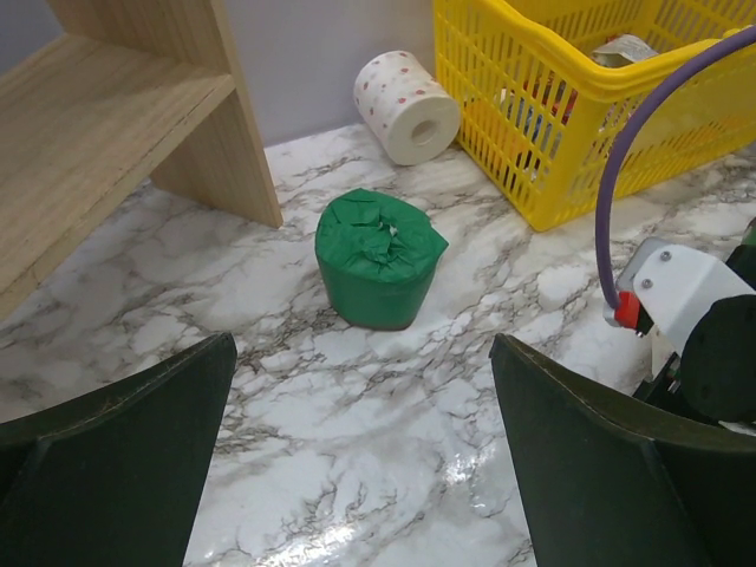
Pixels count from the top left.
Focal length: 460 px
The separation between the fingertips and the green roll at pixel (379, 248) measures 10.6 inches.
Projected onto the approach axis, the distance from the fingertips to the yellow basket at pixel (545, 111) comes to 13.6 inches.
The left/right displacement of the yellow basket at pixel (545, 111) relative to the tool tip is 6.7 inches to the right.
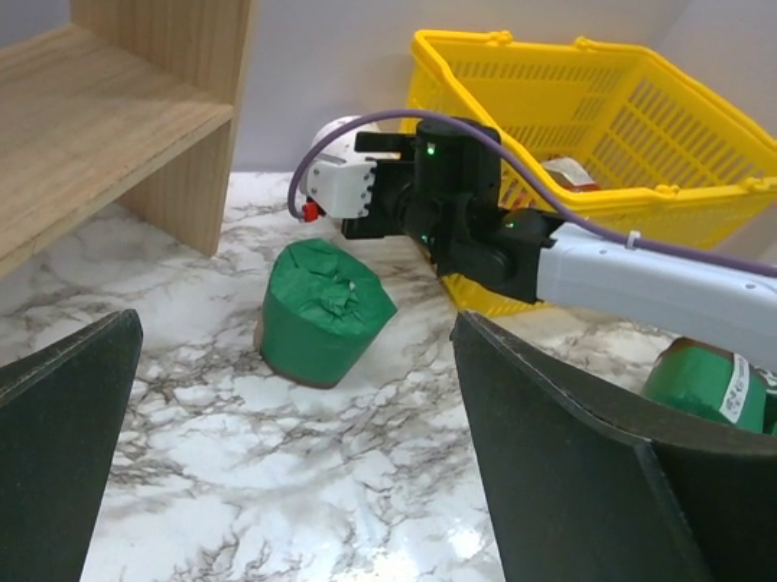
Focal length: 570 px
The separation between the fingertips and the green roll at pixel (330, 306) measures 14.4 inches.
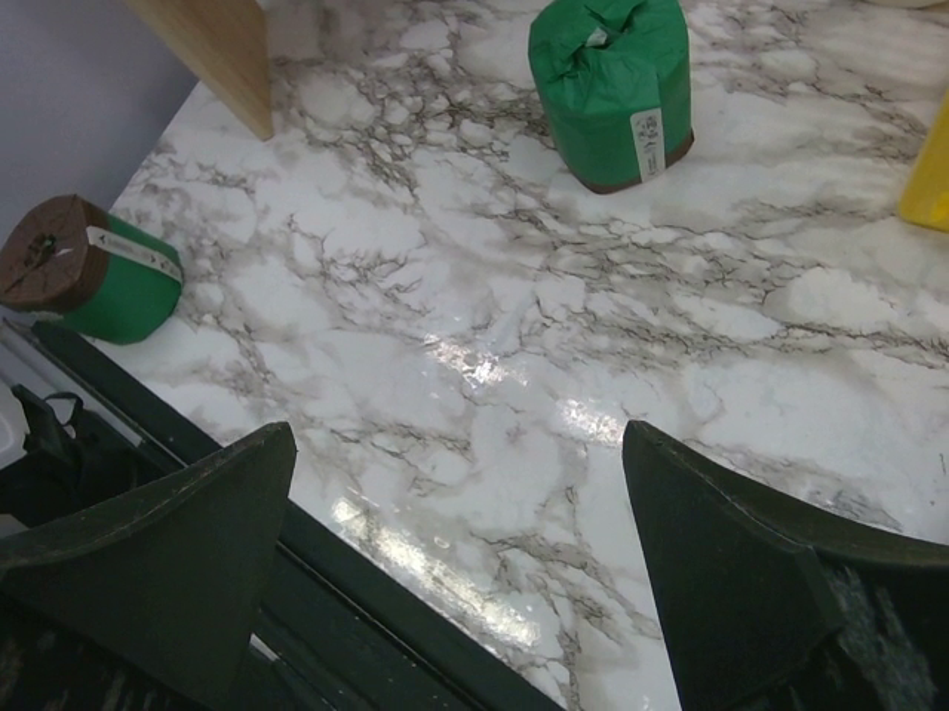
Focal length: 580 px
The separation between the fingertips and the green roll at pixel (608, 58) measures 12.5 inches.
